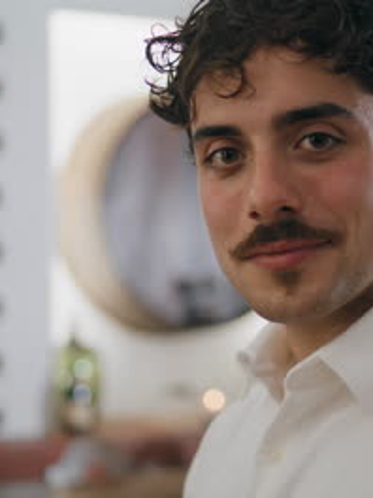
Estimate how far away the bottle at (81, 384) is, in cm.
329.1
